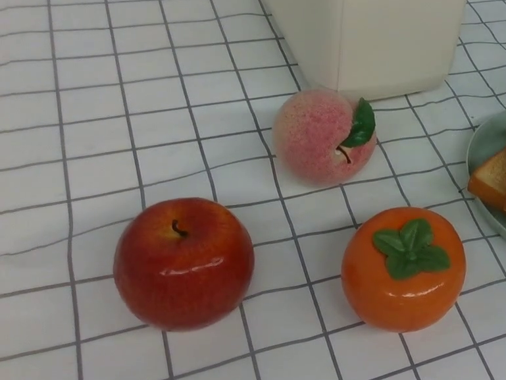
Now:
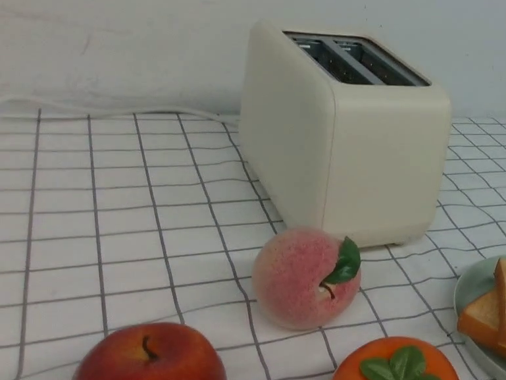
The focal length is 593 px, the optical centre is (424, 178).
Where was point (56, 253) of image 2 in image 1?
[84, 103]
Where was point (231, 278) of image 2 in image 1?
[253, 129]
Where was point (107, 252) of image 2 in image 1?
[133, 102]
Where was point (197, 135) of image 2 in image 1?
out of view
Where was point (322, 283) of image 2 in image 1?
[338, 147]
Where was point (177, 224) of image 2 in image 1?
[197, 68]
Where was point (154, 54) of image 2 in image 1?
out of view
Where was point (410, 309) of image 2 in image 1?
[425, 163]
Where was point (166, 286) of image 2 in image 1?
[193, 138]
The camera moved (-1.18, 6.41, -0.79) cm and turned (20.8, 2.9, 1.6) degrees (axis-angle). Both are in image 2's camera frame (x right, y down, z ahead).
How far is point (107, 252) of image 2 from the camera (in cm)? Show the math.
Match in image 1: (133, 102)
Lens distortion: small
With the camera's turn undone = (133, 102) rotated by (-20.8, -2.9, -1.6) degrees = (88, 330)
Disparity in y = 330 − 252 = 78 px
Pixels from centre = 330 − 178 = 152 px
Depth = (focal length × move down − pixels from centre × move ahead) / disparity = (593 × 6.41 − 152 × (-0.79)) / 78 = (3801.13 − (-120.08)) / 78 = 3921.21 / 78 = 50.3 cm
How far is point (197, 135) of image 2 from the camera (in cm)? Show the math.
Match in image 1: out of view, so can't triangulate
Estimated depth ≈ 72.4 cm
